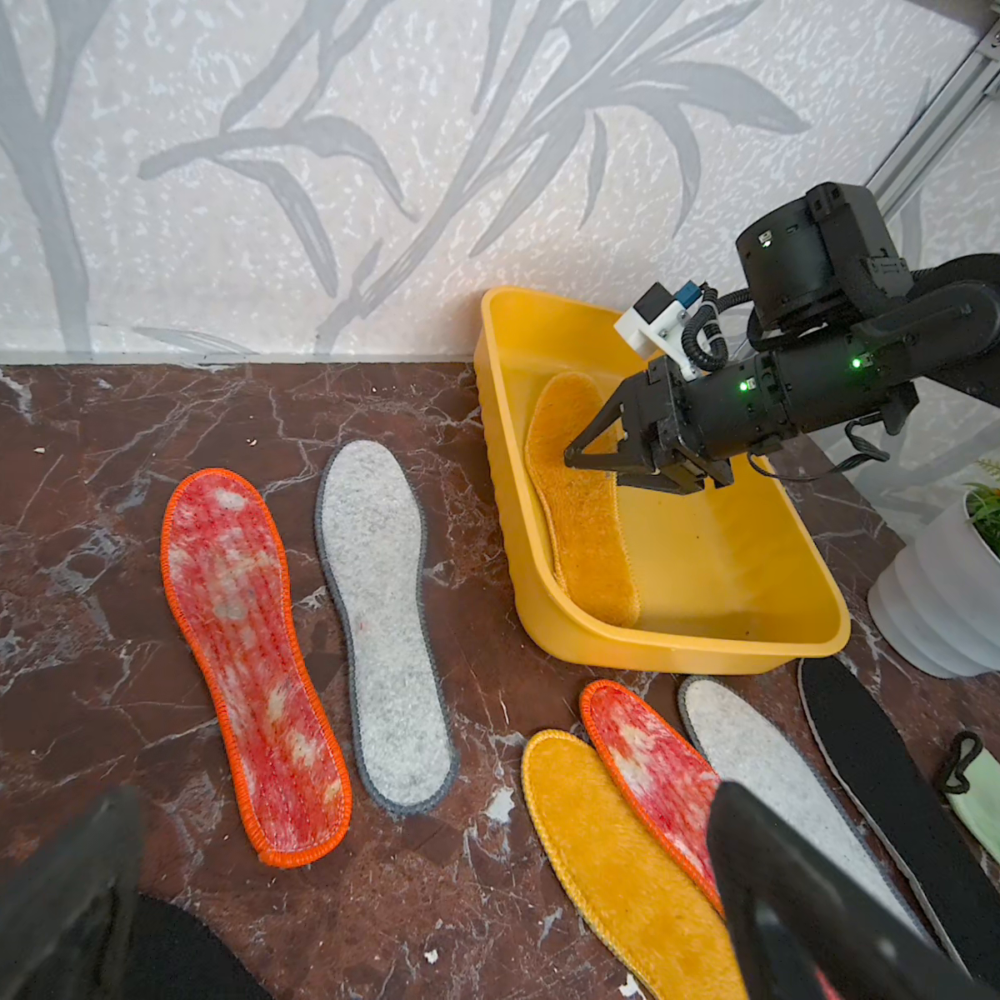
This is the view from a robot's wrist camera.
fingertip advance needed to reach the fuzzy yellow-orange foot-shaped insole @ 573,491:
36 cm
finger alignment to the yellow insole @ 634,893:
11 cm right, 23 cm down
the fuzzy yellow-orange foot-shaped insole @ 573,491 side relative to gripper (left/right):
right
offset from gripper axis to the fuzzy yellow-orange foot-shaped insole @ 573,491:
12 cm right, 12 cm down
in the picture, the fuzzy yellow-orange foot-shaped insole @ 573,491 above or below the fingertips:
above
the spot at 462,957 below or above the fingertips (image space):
below
